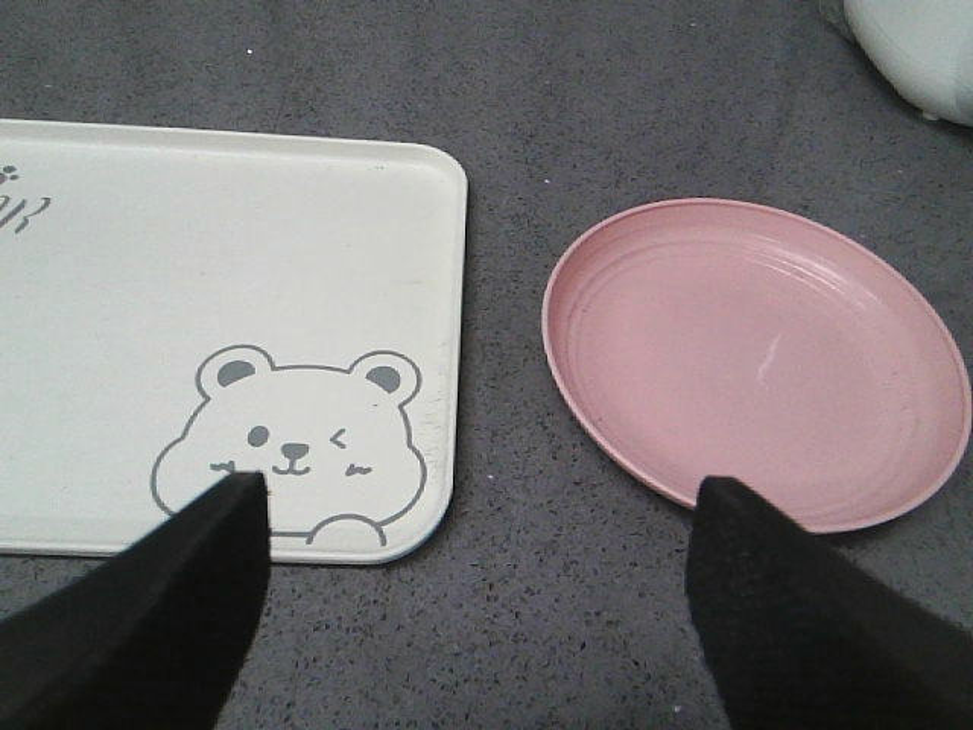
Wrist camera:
To center the gripper on the pink plate at (727, 338), go left or right? -> right
How deep is the tray at (228, 300) relative to the fingertips, in the gripper's pointing direction, in inches? -> around 10.5 inches
Along the approach vector, what's the offset from the TCP to the pink plate at (727, 338), in inches? -> around 10.1 inches
